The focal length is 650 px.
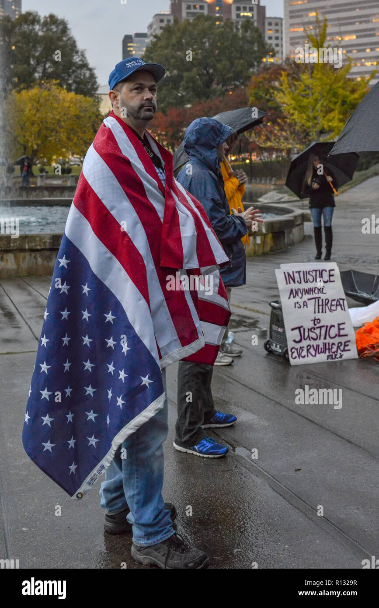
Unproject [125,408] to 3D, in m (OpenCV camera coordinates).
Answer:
(-0.25, 0.41, 2.56)

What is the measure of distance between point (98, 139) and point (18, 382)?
9.99ft

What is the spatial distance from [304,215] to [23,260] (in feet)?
40.6

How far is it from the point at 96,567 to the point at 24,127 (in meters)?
45.5

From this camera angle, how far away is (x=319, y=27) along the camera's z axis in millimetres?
34000

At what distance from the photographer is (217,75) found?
6431 cm

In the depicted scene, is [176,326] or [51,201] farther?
[51,201]

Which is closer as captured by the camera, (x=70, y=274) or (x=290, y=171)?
(x=70, y=274)

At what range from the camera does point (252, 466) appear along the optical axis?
376cm

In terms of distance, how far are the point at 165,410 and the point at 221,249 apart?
0.77 m

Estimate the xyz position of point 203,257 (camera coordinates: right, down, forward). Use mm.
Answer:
(60, -207, 2871)

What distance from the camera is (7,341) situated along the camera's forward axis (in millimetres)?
6512

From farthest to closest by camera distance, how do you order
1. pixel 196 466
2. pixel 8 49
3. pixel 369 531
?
pixel 8 49 → pixel 196 466 → pixel 369 531

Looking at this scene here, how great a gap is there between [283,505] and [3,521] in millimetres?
1391

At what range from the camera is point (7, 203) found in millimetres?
24500

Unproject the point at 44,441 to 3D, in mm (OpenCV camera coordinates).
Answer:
(-603, 571, 2688)

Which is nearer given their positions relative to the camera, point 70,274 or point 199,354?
point 70,274

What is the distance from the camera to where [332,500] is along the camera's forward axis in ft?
11.0

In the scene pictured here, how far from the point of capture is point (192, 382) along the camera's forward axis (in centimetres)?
390

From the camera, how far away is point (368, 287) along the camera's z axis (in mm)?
7879

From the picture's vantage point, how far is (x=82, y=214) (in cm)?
266

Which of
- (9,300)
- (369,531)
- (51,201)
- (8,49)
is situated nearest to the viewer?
(369,531)

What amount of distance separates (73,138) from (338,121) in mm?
20423
